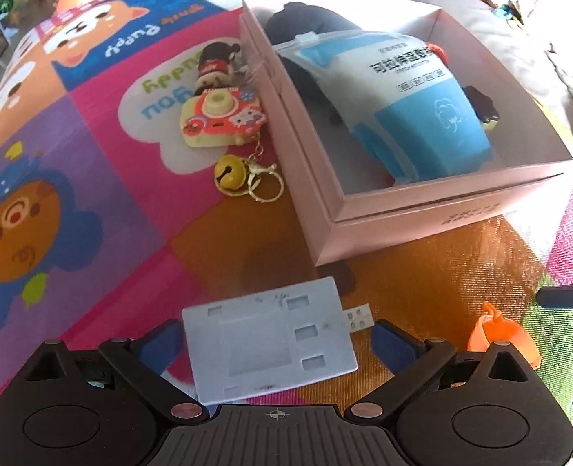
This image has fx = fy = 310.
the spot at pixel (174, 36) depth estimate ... 249 millimetres.
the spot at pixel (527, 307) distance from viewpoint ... 164 millimetres.
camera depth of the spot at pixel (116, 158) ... 193 millimetres.
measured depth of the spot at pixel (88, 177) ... 185 millimetres.
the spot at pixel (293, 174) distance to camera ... 167 millimetres.
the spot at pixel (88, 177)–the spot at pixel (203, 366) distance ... 158 millimetres.
